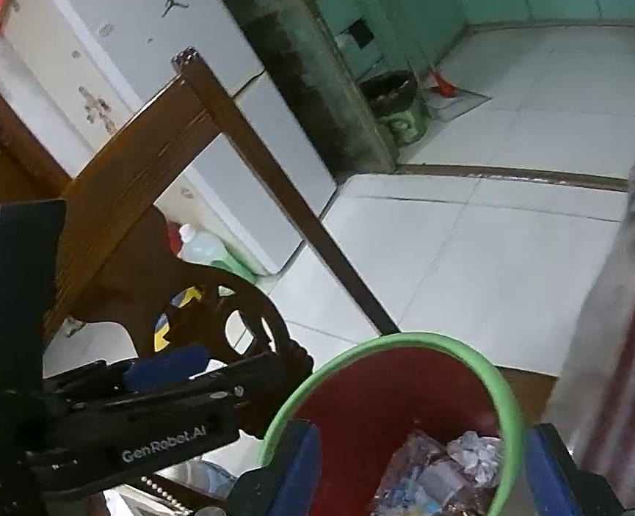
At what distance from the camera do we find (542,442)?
91 mm

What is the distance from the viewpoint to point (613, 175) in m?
1.217

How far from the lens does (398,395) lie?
1.544 feet

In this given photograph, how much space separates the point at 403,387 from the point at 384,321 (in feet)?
0.554

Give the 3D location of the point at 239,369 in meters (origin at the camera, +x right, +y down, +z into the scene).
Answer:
(-0.038, 0.051, 0.207)

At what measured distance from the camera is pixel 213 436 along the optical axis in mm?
159

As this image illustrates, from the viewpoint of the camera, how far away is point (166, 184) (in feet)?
1.488

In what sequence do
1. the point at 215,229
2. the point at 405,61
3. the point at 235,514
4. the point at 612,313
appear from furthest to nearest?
the point at 405,61 → the point at 215,229 → the point at 612,313 → the point at 235,514

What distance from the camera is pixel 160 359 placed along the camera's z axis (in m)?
0.252

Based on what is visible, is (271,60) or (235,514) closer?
(235,514)

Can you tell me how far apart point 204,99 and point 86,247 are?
190 mm

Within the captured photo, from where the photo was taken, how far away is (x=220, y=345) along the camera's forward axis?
50.0cm

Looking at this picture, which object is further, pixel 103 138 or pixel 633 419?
pixel 103 138

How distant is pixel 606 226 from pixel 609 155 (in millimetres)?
349

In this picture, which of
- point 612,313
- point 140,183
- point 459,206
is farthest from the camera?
point 459,206

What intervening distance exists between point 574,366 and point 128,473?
258 millimetres

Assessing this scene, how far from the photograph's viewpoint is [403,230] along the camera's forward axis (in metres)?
1.538

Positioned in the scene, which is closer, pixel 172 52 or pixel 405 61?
pixel 172 52

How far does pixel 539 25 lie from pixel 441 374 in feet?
8.360

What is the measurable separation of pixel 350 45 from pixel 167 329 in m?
1.725

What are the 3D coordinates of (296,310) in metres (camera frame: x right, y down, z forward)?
(-0.072, 0.178, 1.564)

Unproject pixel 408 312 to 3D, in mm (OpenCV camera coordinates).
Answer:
(265, 158, 1298)

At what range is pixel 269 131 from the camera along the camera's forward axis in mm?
1616
